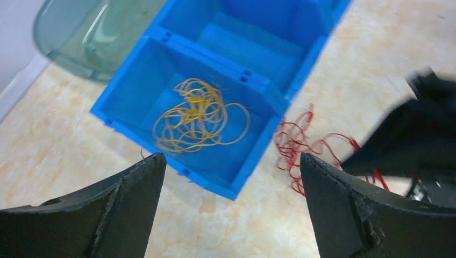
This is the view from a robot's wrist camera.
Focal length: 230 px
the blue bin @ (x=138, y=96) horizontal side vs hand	Left
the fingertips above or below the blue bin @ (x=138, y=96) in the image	Below
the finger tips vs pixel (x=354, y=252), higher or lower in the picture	Higher
